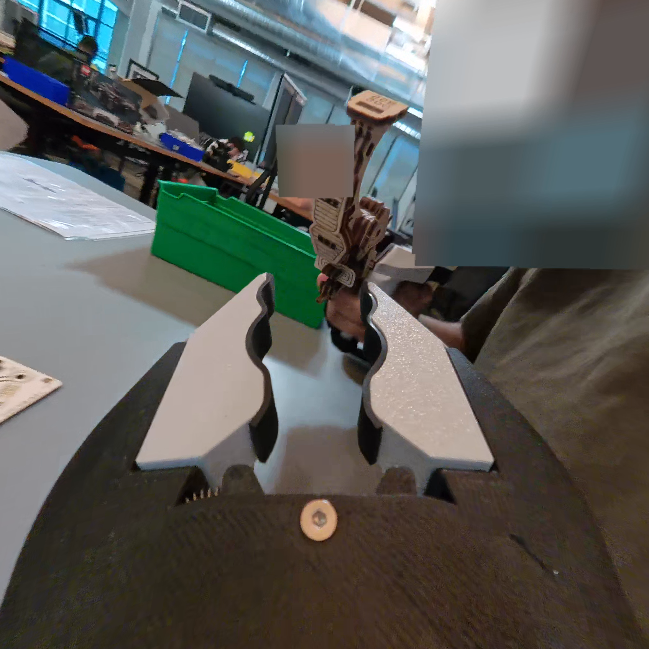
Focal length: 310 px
Q: please estimate depth for the point at column 263, row 220
[cm]
A: 59.4 cm
Q: please estimate depth for the point at column 251, row 593
[cm]
A: 4.5 cm
Q: please estimate depth for the point at column 138, row 411
[cm]
A: 7.3 cm
Q: please estimate depth for the point at column 55, row 453
[cm]
A: 16.5 cm
Q: please estimate depth for the point at column 33, row 102
[cm]
A: 173.7 cm
Q: please estimate depth for the point at column 435, row 357
[cm]
A: 8.9 cm
